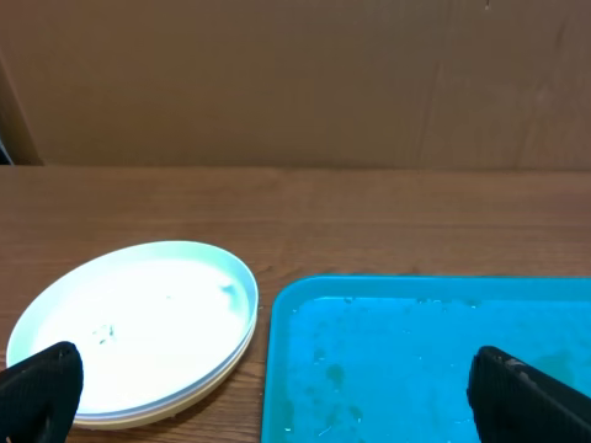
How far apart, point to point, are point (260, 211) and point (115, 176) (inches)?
9.9

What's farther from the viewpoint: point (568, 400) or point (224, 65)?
point (224, 65)

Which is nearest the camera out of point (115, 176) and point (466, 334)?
point (466, 334)

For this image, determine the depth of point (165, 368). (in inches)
11.0

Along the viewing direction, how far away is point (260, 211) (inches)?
19.6

